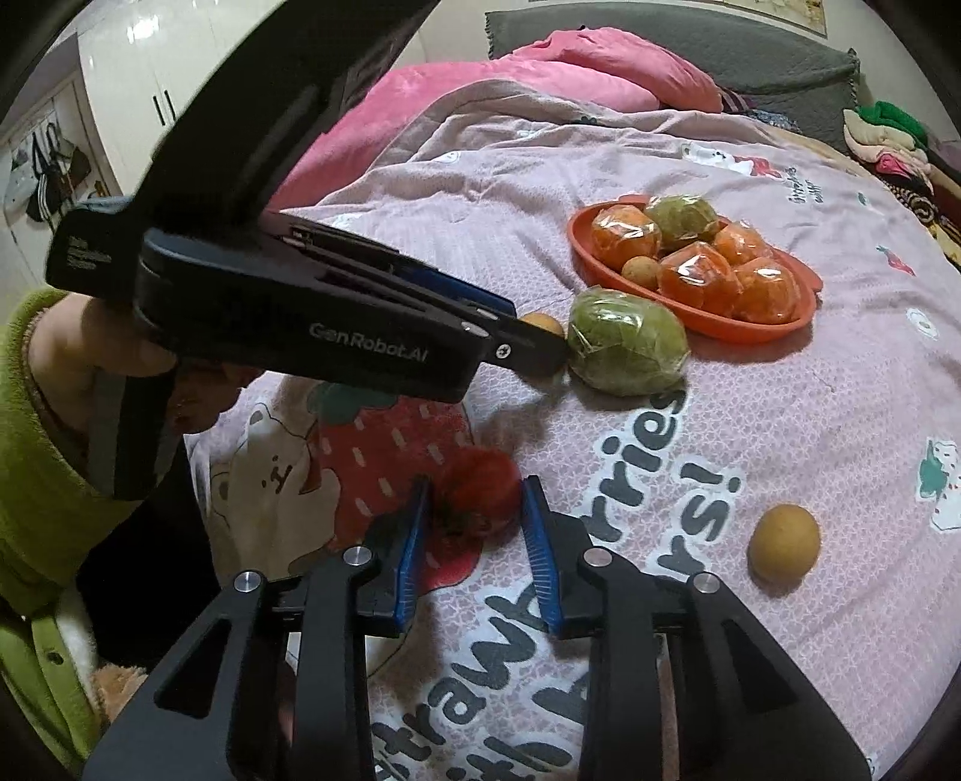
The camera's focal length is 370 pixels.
Would the small yellow-green round fruit at pixel (x=638, y=270) need a longer hook than the red tomato at pixel (x=478, y=486) to pull it in to the camera?
Answer: yes
If a divider is placed between the red tomato at pixel (x=478, y=486) and the small yellow-green round fruit at pixel (x=638, y=270), on which side of it in the image does the small yellow-green round fruit at pixel (x=638, y=270) end up, right or left?
Answer: right
If the items were listed from top to bottom as they appear in the image, would the small yellow-green round fruit at pixel (x=638, y=270) come after the red tomato at pixel (x=478, y=486)?
Answer: no
If the camera's view of one object were obstructed by the other after lining them up, which would be getting obstructed, the red tomato at pixel (x=478, y=486) or the small yellow-green round fruit at pixel (x=638, y=270)?
Answer: the small yellow-green round fruit
Pulling the small yellow-green round fruit at pixel (x=638, y=270) toward the side edge of the photo it's farthest from: right or left?
Answer: left
